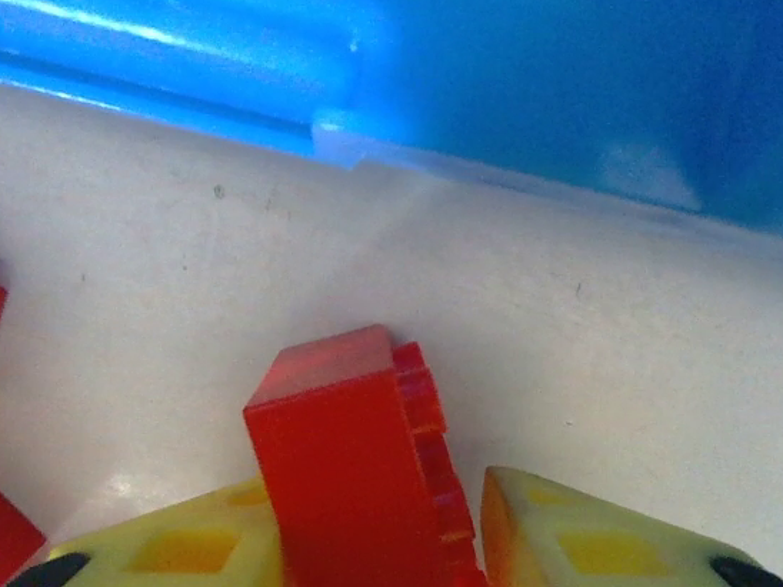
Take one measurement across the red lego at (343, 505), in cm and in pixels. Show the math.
Real size ≈ 2.4 cm
Edge pixels: (279, 523), (454, 475)
Apparent size = √((454 − 279)² + (523 − 475)²) = 181 px
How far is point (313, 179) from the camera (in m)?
0.09
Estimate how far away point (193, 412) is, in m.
0.10
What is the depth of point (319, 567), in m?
0.07
